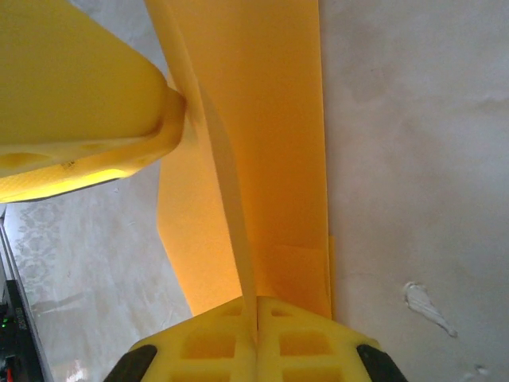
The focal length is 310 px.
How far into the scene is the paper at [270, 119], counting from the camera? The paper at [270, 119] is at a depth of 10.3 cm.
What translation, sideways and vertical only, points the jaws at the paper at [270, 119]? Getting the TCP in line with the paper at [270, 119] takes 0.5 cm to the right and 5.0 cm up.
